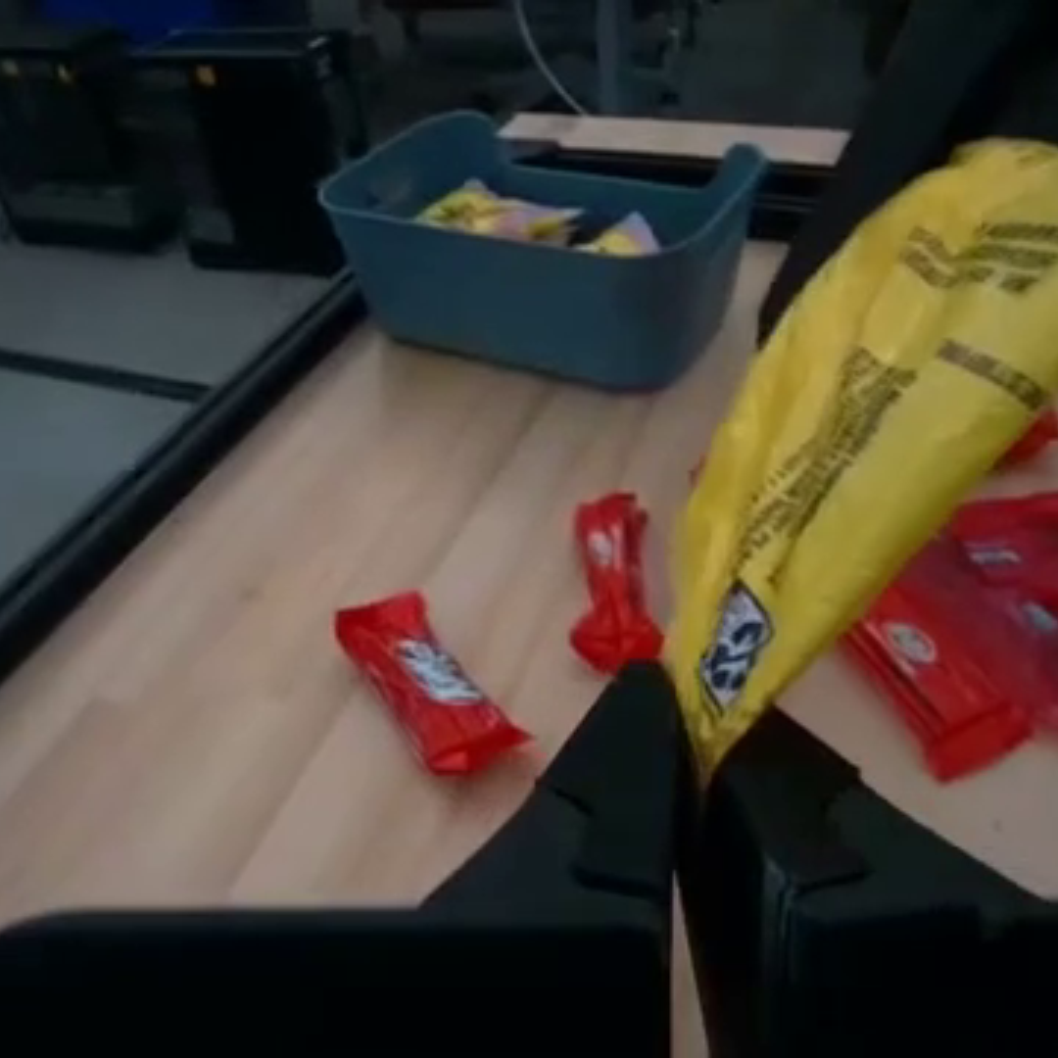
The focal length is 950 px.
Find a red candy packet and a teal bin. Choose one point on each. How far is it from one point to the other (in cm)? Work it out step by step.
Red candy packet: at (456, 730), depth ≈ 30.2 cm
Teal bin: at (589, 318), depth ≈ 43.3 cm
Difference in the image plane ≈ 16.7 cm
Depth difference = 43.3 - 30.2 = 13.1 cm
Distance = sqrt(difference in the image plane^2 + depth difference^2) = sqrt(16.7^2 + 13.1^2) = 21.2 cm
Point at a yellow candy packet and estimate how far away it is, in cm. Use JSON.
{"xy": [985, 280], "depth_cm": 7.6}
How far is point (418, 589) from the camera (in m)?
0.374
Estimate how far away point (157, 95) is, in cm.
228.6
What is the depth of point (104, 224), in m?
2.565
